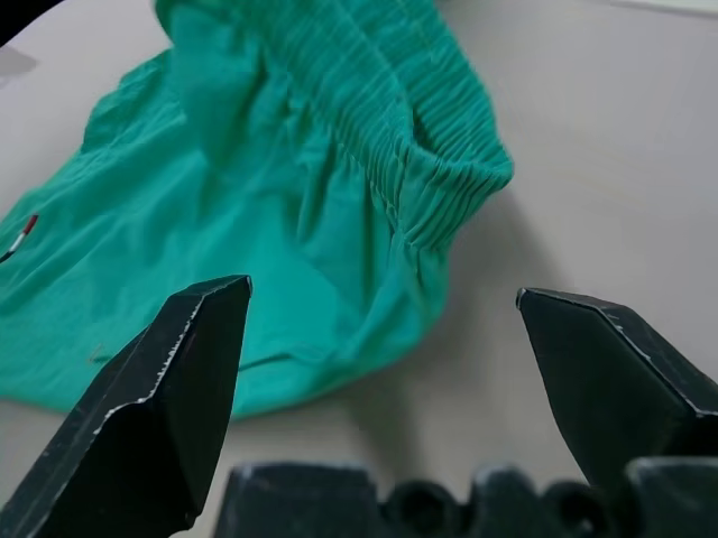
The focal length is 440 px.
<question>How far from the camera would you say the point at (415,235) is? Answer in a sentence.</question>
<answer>The point at (415,235) is at a depth of 113 millimetres.</answer>
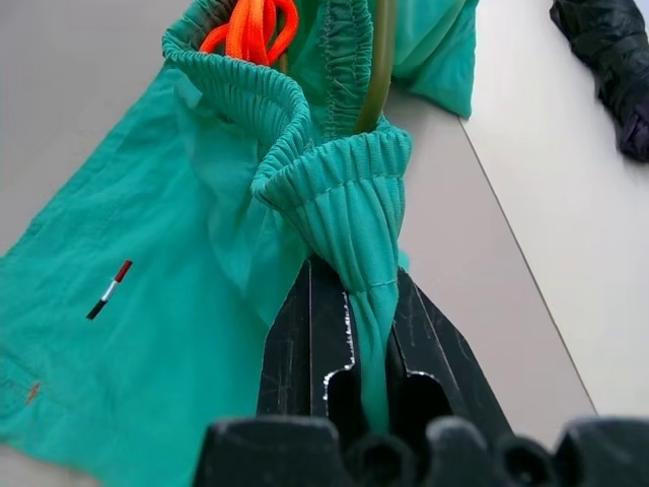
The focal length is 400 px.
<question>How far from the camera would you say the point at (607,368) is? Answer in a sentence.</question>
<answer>The point at (607,368) is at a depth of 292 millimetres.</answer>
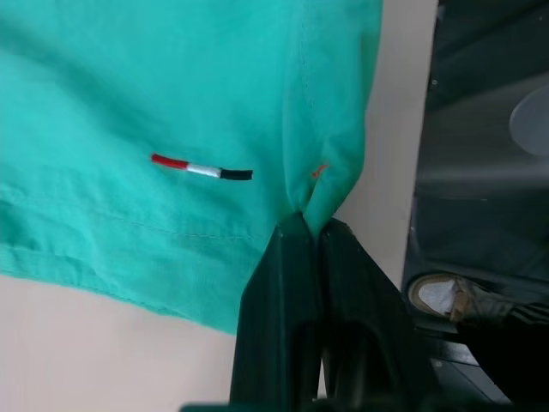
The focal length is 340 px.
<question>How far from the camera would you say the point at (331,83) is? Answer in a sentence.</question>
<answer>The point at (331,83) is at a depth of 95 millimetres.</answer>
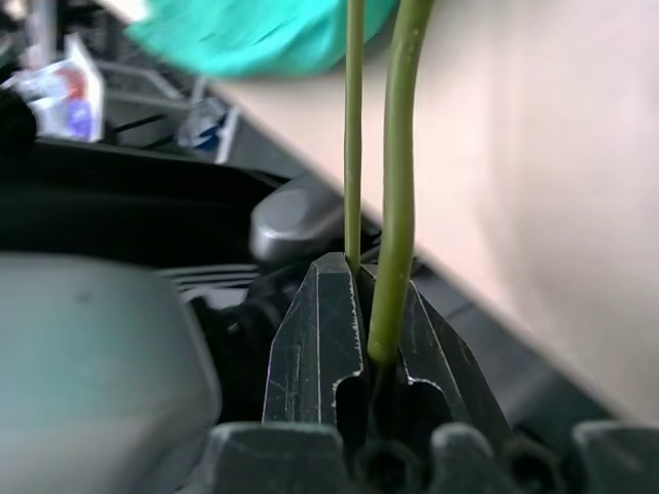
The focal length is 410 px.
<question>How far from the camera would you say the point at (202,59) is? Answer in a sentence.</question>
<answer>The point at (202,59) is at a depth of 256 millimetres.</answer>
